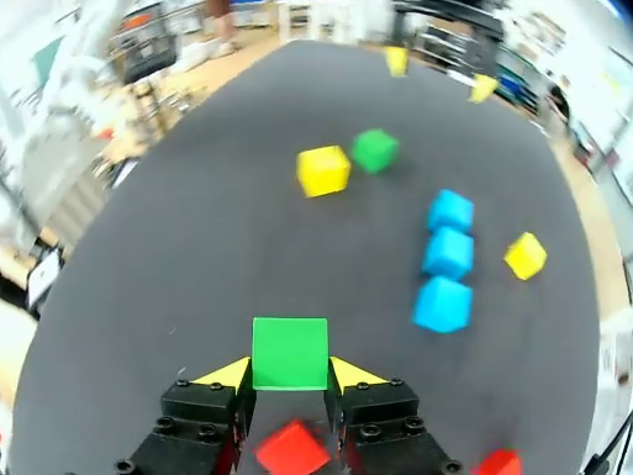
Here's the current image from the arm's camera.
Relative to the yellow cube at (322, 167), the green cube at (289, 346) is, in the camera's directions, 24 mm left, 117 mm down and 103 mm back.
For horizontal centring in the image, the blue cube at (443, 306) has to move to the left.
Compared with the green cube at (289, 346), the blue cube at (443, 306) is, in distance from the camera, farther.
